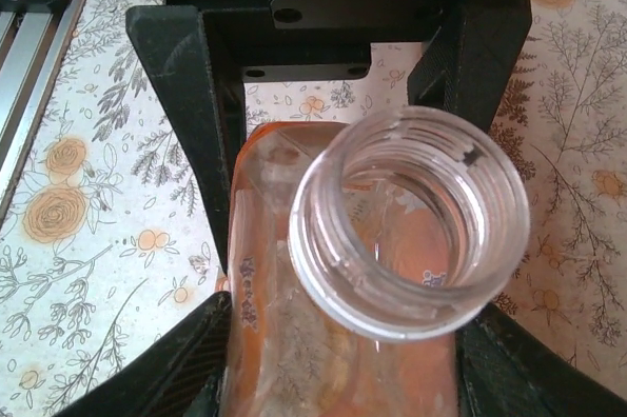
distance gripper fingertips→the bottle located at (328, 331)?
approx. 0.7 centimetres
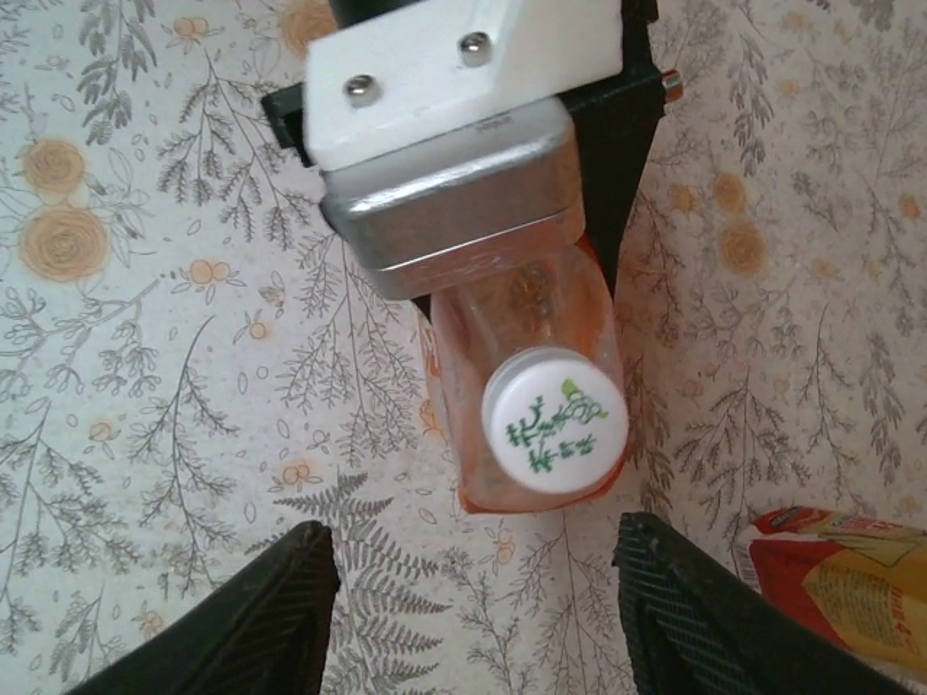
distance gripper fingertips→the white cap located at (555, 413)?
approx. 3.2 centimetres
